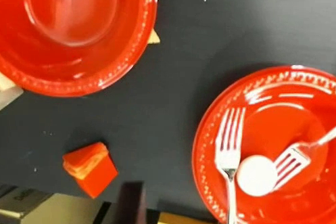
- the red block at (90, 170) real width: 4.7 cm
- depth reading for the fork at (230, 158): 46.7 cm
- depth at the red block at (90, 170): 48.7 cm
